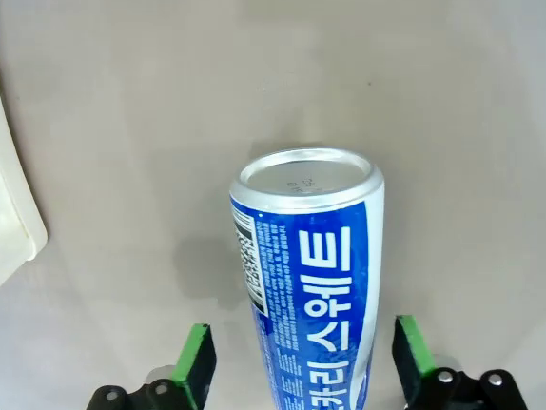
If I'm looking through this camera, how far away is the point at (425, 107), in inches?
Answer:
about 4.5 inches
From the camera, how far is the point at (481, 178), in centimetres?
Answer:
about 12.1 centimetres
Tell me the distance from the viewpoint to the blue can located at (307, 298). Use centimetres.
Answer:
about 10.4 centimetres
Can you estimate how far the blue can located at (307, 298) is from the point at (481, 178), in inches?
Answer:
about 3.3 inches
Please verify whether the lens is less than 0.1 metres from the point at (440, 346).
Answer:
no
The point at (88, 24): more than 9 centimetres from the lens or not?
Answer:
yes
